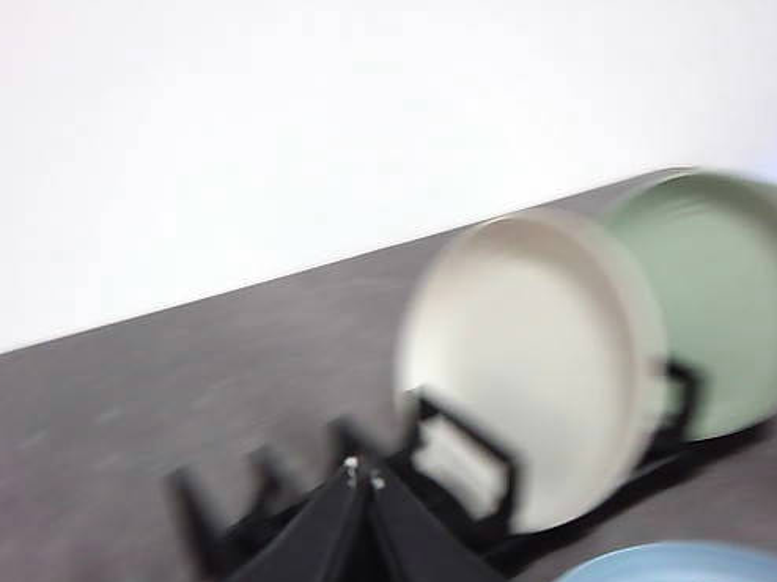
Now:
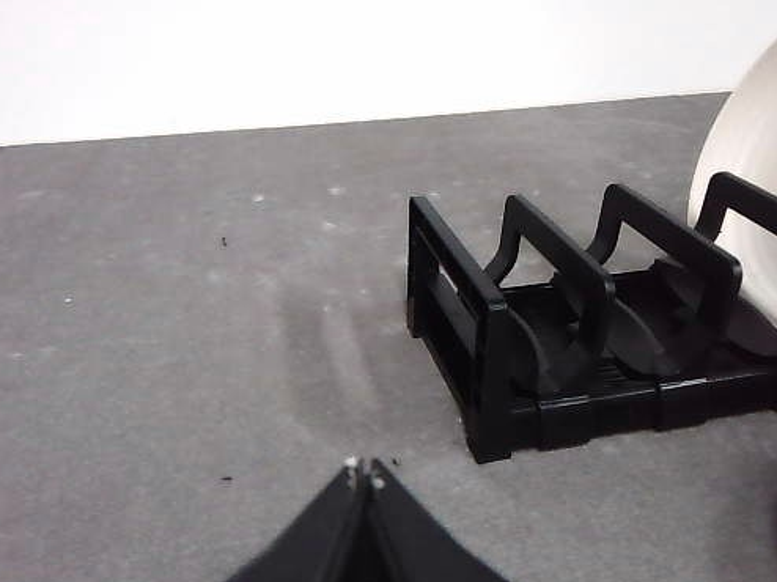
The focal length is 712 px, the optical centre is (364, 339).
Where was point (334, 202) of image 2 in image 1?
[106, 431]
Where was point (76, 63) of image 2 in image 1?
out of view
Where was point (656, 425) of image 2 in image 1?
out of view
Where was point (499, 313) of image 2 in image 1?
out of view
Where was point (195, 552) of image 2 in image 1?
out of view
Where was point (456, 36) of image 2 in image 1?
[198, 233]
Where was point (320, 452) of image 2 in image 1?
out of view
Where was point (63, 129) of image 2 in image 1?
out of view
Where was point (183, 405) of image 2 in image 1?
out of view
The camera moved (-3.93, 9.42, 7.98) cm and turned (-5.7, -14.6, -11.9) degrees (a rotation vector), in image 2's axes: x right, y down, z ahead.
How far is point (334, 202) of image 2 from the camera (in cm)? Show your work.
Match in image 1: (106, 431)
Lens distortion: small
Corrected for the turn = (106, 431) rotated by (5.7, 14.6, 11.9) degrees = (292, 323)
Disparity in y = 323 - 202 = 121 px
Pixels from centre = 323 - 339 = -16 px
Depth = (focal length * move down - pixels from centre * move ahead) / disparity = (712 * 9.42 - (-16) * 7.98) / 121 = (6707.04 - (-127.68)) / 121 = 6834.72 / 121 = 56.5 cm
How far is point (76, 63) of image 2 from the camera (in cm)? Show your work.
Match in image 1: out of view, so can't triangulate
Depth by eye: about 68.7 cm
